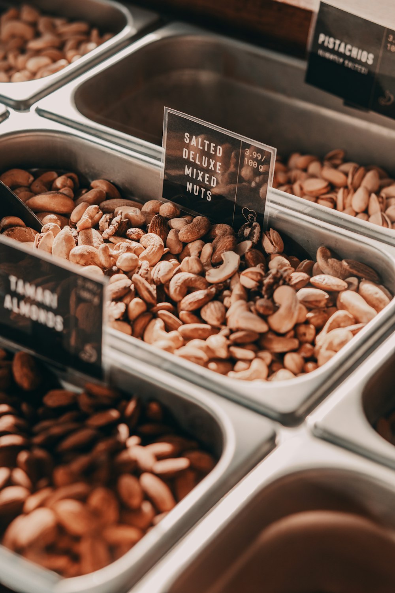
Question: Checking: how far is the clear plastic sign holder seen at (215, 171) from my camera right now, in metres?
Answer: 0.666 m

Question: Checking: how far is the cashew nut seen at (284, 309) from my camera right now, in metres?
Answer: 0.613 m

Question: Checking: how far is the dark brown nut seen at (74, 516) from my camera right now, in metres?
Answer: 0.504 m

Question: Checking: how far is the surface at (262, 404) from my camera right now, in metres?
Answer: 0.560 m

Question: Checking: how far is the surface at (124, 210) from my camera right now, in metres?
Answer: 0.711 m

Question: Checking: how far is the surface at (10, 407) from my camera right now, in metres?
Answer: 0.564 m

